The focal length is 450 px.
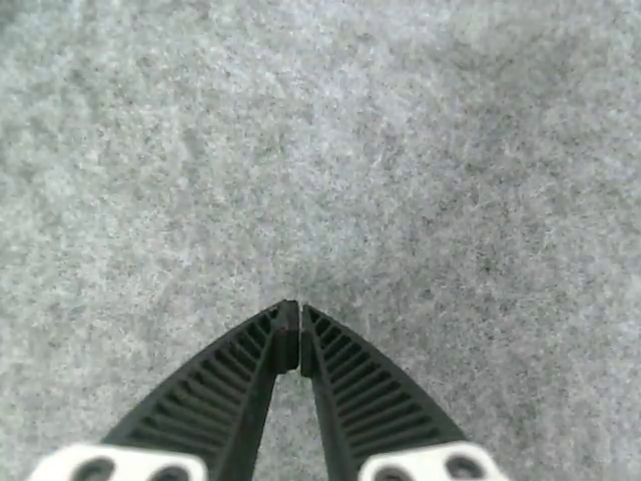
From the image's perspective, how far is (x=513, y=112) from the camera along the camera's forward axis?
146mm

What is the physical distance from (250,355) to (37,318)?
0.246 feet

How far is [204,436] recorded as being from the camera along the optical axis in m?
0.079

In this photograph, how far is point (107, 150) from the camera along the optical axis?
0.459ft

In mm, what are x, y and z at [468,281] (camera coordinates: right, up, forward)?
(43, -12, 140)

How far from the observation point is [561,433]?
0.450ft

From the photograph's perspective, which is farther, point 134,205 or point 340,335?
point 134,205

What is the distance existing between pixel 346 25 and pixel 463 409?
0.126 meters

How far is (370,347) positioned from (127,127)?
100mm

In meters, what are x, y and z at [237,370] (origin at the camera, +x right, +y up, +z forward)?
(-0.020, -0.028, 0.100)

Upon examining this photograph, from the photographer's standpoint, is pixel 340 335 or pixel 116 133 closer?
pixel 340 335

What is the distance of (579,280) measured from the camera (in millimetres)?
142

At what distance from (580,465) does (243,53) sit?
16.4 cm

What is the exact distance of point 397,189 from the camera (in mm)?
142

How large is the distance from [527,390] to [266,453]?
80 millimetres

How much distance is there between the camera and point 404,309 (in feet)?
0.455

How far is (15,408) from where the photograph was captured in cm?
13.2

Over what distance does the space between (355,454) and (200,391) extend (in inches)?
1.30

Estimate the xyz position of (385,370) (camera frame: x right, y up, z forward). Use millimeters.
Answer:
(12, -28, 99)

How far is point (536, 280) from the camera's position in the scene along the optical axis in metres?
0.141
